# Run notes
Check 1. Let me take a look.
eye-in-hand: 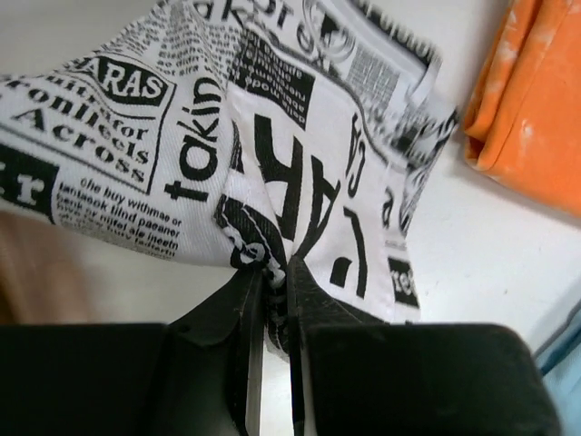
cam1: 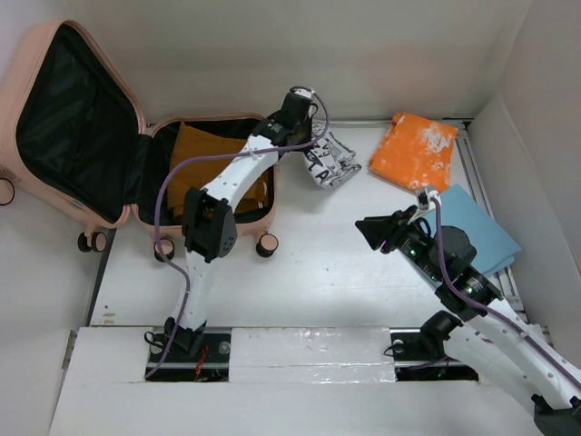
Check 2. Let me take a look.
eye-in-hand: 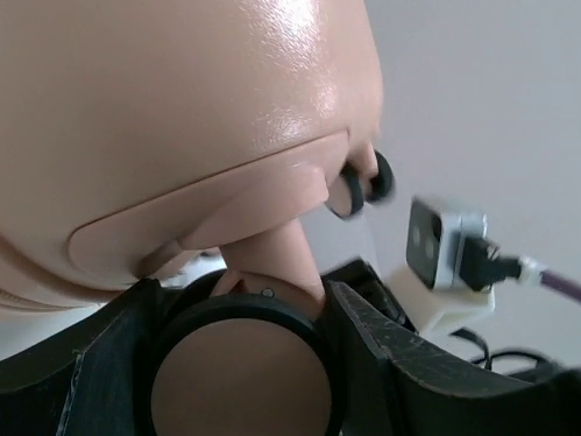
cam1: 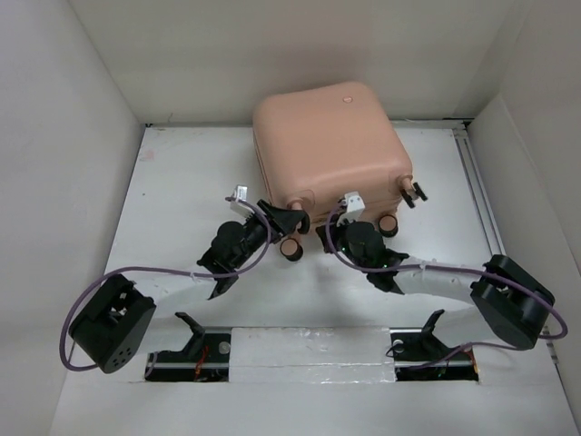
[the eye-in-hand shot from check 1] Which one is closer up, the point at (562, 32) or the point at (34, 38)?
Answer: the point at (34, 38)
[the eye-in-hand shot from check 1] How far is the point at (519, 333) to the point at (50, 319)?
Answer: 15.9 inches
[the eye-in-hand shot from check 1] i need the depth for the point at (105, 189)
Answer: 4.6 inches
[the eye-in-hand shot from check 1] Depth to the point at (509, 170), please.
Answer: 11.5 inches
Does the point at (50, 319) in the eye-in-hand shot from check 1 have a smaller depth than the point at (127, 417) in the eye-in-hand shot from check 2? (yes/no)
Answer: no
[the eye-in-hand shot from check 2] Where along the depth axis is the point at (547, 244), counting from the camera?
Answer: 26.5 inches
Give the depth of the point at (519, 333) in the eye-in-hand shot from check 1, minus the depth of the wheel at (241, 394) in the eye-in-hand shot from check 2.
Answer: 8.7 inches
